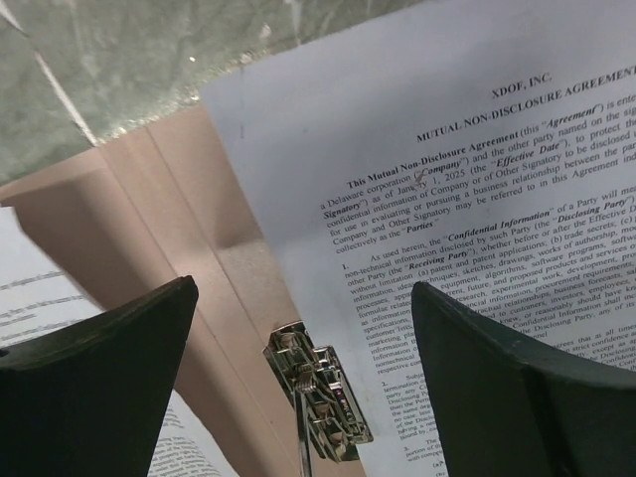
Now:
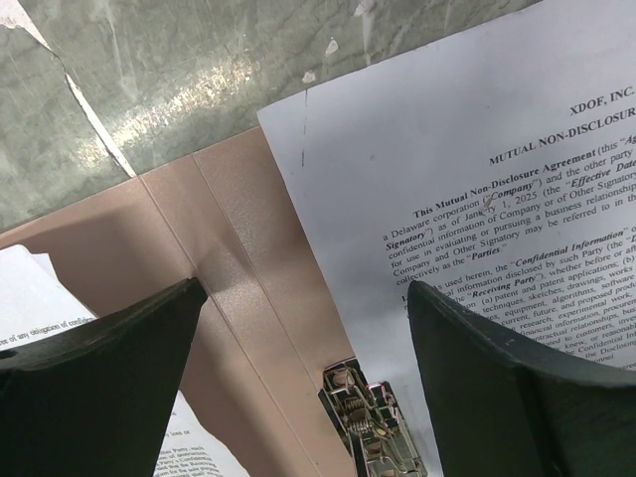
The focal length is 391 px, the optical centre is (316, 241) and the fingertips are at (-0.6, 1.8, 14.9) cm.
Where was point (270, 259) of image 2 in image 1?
[222, 231]
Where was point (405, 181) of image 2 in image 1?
[339, 154]
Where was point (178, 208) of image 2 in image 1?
[135, 176]
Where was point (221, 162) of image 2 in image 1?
[172, 134]
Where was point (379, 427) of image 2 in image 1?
[324, 390]
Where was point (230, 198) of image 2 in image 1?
[181, 168]
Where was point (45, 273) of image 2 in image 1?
[18, 231]
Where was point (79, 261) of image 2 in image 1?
[49, 224]
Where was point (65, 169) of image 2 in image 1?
[37, 137]
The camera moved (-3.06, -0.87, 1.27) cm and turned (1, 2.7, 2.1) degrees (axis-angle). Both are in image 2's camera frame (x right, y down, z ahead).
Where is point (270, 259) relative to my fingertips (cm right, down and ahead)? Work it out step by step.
Match in image 1: (222, 231)
Lens distortion: small
With the camera's turn undone = (222, 231) rotated by (-1, -2.7, -2.1) degrees = (202, 242)
Parallax in x = 202 − 270 = -68 px
Pixels from centre = 202 − 316 = -114 px
Depth = (focal length × move right − pixels from centre × move ahead) ÷ parallax = (391 × (-3.06) − (-114) × 1.27) ÷ (-68) = (-1196.46 − (-144.78)) ÷ (-68) = -1051.68 ÷ (-68) = 15.5 cm
Right of the camera = (x − centre x) × depth ÷ focal length = (270 − 316) × 15.5 ÷ 391 = -1.8 cm
Down from the camera = (y − centre y) × depth ÷ focal length = (259 − 241) × 15.5 ÷ 391 = 0.7 cm
Offset = (right, down, depth) − fingertips = (-1.8, 0.7, 15.5) − (-0.6, 1.8, 14.9) = (-1.2, -1.1, 0.6) cm
Between the fingers? maybe
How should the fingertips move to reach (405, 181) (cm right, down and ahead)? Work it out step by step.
Match in image 1: (339, 154)
Lens distortion: small
With the camera's turn undone = (339, 154) rotated by (-1, -2.7, -2.1) degrees = (317, 161)
Parallax in x = 317 − 405 = -88 px
Pixels from centre = 317 − 316 = 1 px
Depth = (focal length × move right − pixels from centre × move ahead) ÷ parallax = (391 × (-3.06) − 1 × 1.27) ÷ (-88) = (-1196.46 − 1.27) ÷ (-88) = -1197.73 ÷ (-88) = 13.6 cm
Right of the camera = (x − centre x) × depth ÷ focal length = (405 − 316) × 13.6 ÷ 391 = 3.1 cm
Down from the camera = (y − centre y) × depth ÷ focal length = (181 − 241) × 13.6 ÷ 391 = -2.1 cm
Offset = (right, down, depth) − fingertips = (3.1, -2.1, 13.6) − (-0.6, 1.8, 14.9) = (3.7, -3.9, -1.3) cm
Between the fingers? no
